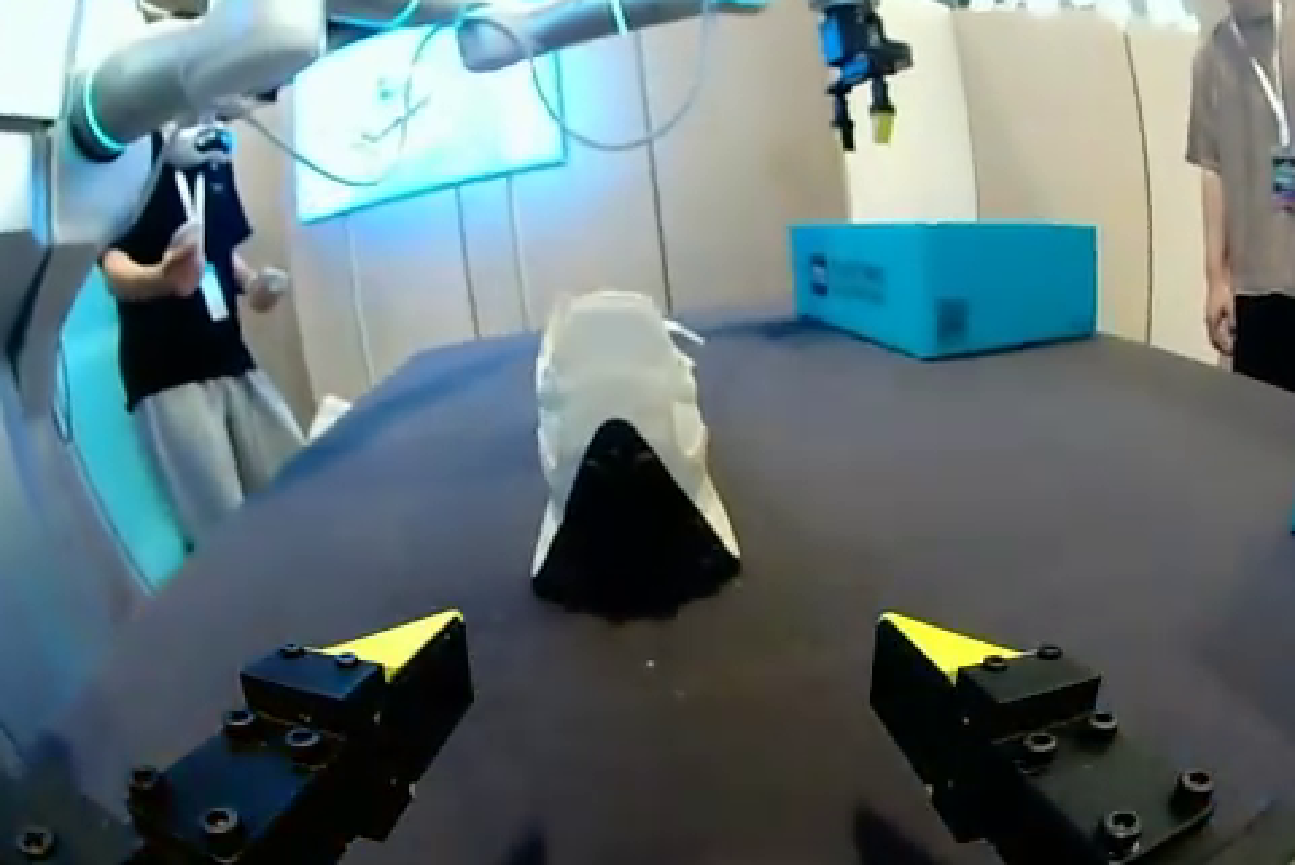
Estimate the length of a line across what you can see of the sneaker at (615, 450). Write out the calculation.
Physical span ~ 6.7 cm
Opposite edges: (539, 450), (706, 450)
Span in pixels = 706 - 539 = 167 px
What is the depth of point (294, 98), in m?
1.524
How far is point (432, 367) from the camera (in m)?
0.801
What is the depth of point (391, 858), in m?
0.110
